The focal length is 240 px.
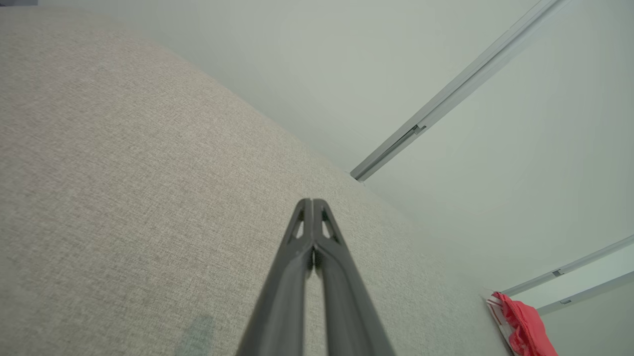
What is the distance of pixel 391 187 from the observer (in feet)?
2.86

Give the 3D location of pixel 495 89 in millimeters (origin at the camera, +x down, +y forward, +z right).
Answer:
(-244, 661, 489)

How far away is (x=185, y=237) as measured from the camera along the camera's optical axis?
0.621ft

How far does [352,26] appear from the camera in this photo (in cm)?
59.6

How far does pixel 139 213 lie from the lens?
0.18 m

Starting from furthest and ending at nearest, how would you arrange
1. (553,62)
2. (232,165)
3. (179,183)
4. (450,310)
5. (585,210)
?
(585,210) > (553,62) > (450,310) > (232,165) > (179,183)

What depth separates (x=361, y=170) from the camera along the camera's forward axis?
833 millimetres

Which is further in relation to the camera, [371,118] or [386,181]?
[386,181]

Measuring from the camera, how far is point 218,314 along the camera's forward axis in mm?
168

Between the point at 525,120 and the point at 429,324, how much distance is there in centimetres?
70.3

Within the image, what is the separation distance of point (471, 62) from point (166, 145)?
717 millimetres

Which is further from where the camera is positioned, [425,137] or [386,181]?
[386,181]

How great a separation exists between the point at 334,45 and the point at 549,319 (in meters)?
1.45

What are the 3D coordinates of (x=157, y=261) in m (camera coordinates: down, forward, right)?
(0.058, 0.165, -0.112)

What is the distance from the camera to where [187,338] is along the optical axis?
148mm

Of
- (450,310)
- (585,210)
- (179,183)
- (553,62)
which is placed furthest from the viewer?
(585,210)

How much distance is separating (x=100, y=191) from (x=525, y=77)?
896 mm

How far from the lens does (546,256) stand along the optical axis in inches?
39.55

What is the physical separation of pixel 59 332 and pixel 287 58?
0.66m

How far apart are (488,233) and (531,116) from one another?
0.48 m

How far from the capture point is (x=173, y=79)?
1.067 ft

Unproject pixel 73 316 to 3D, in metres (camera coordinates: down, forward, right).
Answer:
(0.076, 0.122, -0.133)

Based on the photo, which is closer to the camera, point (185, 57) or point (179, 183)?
point (179, 183)
